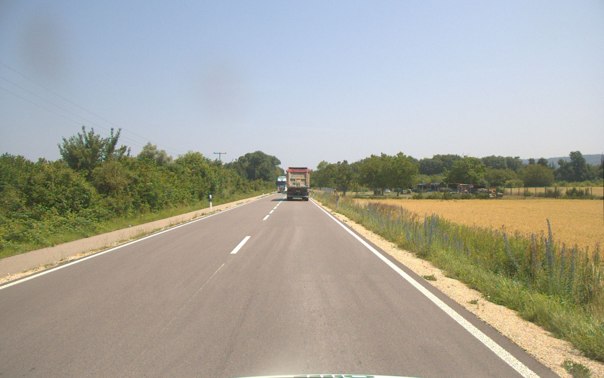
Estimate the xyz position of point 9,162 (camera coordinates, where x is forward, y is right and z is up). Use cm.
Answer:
(4122, -2413, 180)

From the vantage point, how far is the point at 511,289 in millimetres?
7644

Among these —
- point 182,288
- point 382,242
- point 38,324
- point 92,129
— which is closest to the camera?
point 38,324

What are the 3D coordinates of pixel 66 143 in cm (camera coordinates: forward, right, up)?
(3882, -1835, 308)

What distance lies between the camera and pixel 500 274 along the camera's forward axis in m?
9.60

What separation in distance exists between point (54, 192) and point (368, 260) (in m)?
16.6

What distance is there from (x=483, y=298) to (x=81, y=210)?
1995 centimetres

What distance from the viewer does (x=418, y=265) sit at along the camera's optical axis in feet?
34.8

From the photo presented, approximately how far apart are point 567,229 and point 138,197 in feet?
76.6

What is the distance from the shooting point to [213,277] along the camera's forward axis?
8.57 meters

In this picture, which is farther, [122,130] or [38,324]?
[122,130]

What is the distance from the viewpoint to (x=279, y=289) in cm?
761

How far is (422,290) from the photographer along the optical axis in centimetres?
767

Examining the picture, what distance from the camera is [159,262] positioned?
10670 mm

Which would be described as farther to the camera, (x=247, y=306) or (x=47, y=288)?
(x=47, y=288)

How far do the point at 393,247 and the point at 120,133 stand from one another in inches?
1247

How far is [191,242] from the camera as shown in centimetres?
1460

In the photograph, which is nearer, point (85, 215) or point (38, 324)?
point (38, 324)

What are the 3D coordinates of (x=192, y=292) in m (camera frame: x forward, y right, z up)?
(7.40, -1.66, -1.48)

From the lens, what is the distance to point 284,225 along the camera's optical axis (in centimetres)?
2082

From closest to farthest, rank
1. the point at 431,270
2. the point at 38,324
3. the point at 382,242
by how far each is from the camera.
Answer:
the point at 38,324, the point at 431,270, the point at 382,242

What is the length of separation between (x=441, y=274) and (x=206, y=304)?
4.93 meters

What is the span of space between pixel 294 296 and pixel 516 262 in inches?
190
